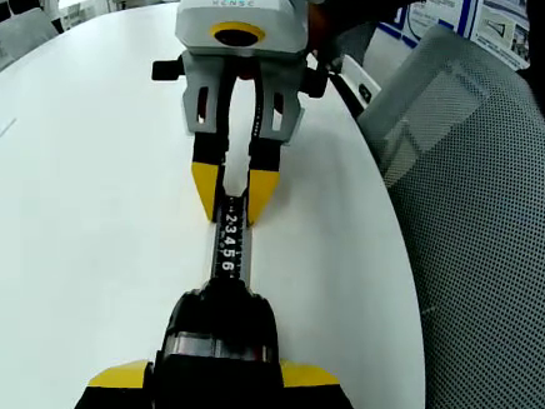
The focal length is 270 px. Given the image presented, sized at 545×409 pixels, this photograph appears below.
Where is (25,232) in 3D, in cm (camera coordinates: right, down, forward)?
(-23.5, 1.9, 17.3)

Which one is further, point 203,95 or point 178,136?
point 178,136

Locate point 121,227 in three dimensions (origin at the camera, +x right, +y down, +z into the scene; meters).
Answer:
(-0.124, 0.017, 0.195)

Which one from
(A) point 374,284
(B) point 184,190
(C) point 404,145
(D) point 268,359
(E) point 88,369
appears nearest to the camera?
(D) point 268,359

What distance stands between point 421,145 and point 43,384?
42.3 centimetres

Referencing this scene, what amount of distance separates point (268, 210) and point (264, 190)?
35mm

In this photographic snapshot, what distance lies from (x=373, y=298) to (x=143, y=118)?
1.066 feet

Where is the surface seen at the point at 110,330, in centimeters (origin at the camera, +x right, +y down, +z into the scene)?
(-10.8, 8.5, 14.1)

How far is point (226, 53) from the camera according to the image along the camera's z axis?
16.0 centimetres

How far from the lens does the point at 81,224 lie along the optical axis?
19.0 cm

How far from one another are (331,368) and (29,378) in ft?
0.725

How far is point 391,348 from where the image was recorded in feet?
0.537

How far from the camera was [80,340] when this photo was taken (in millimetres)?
130

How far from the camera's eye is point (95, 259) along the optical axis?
17.2 centimetres

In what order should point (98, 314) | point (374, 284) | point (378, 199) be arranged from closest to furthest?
point (98, 314) < point (374, 284) < point (378, 199)

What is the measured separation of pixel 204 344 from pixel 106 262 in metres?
0.144

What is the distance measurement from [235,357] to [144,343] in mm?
105

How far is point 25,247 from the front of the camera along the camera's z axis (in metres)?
0.164

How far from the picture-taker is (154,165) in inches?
9.69

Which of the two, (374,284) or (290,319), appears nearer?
(290,319)

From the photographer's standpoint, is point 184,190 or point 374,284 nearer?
point 374,284

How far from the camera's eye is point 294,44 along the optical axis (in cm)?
13.0

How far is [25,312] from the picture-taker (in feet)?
0.422
